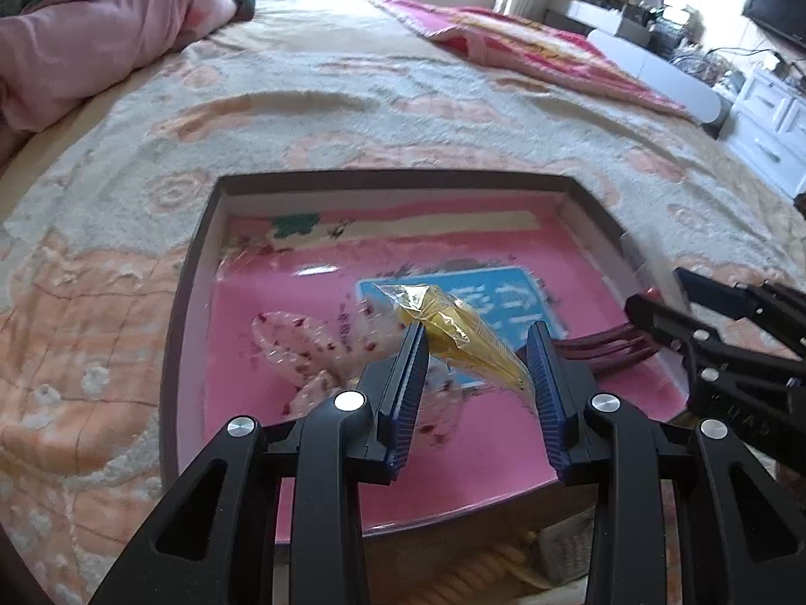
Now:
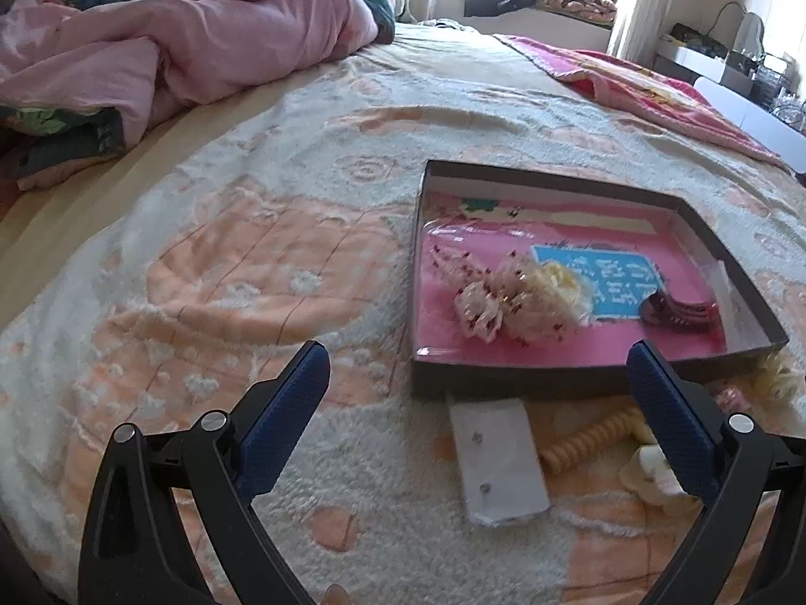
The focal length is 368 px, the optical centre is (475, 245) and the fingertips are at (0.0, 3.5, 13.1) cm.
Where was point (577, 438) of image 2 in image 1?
[433, 593]
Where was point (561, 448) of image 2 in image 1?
out of view
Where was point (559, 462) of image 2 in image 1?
out of view
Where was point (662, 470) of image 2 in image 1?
out of view
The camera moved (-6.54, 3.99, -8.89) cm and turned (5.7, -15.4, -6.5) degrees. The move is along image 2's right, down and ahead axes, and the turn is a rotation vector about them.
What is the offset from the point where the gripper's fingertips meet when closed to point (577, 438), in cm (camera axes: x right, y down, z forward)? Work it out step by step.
In image 1: (433, 593)
Lens distortion: too large to triangulate
Estimated depth: about 16.8 cm
Right of the camera: about 5.4 cm
Down from the camera: about 10.1 cm
From the fingertips = (right, down, depth) - fingertips = (5.4, 10.1, 16.8) - (0.0, 3.5, 13.1) = (5.4, 6.6, 3.7) cm
Would closing now pinch that exact spot? no
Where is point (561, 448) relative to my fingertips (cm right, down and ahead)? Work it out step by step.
In image 1: out of view, so can't triangulate
Estimated depth: about 16.3 cm
Right of the camera: about 4.4 cm
Down from the camera: about 10.3 cm
From the fingertips = (right, down, depth) - fingertips = (4.4, 10.3, 16.3) - (0.0, 3.5, 13.1) = (4.4, 6.8, 3.2) cm
Would closing now pinch that exact spot? no
